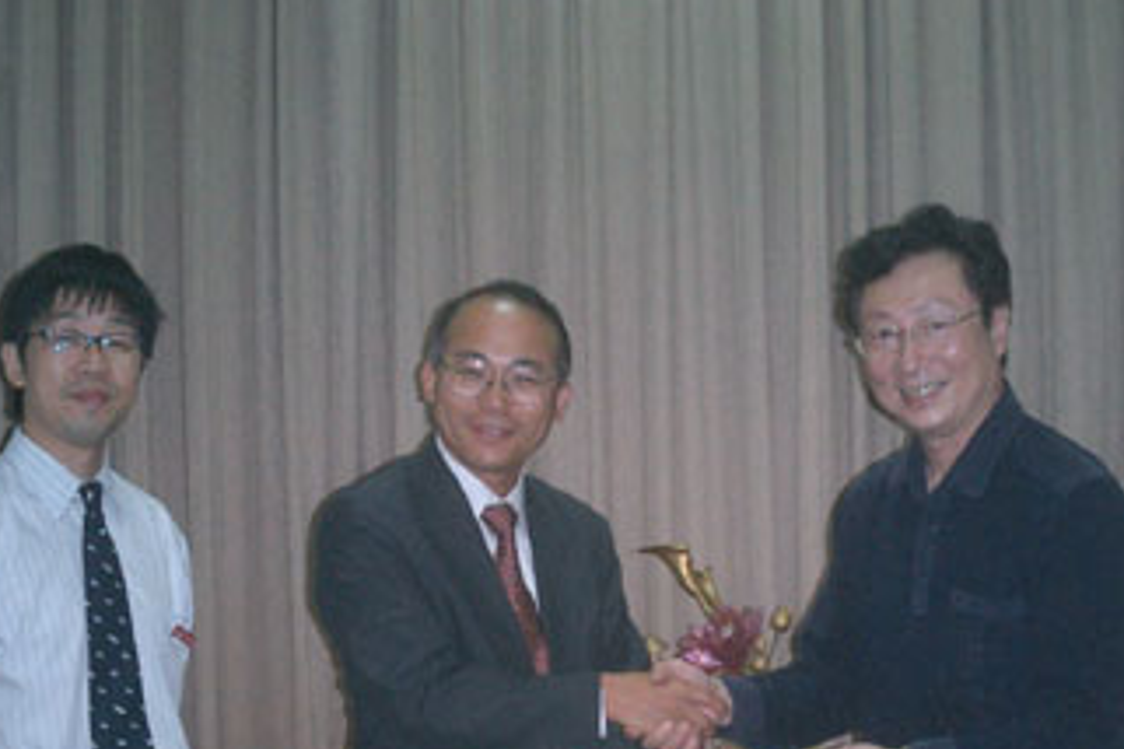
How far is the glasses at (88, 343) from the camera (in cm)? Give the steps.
Edge pixels: (32, 339), (136, 341)
True span: about 13.2 cm
Span in the image = sqrt((136 - 32)^2 + (341 - 339)^2) = 104 px
Focal length: about 1950 px
Depth = focal length * true span / span in the image = 1950 * 13.2 / 104 = 247.5 cm
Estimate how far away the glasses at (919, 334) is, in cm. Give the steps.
Edge pixels: (852, 347), (982, 320)
True span: about 16.6 cm
Span in the image = sqrt((982 - 852)^2 + (347 - 320)^2) = 133 px
Depth = focal length * true span / span in the image = 1950 * 16.6 / 133 = 243.4 cm
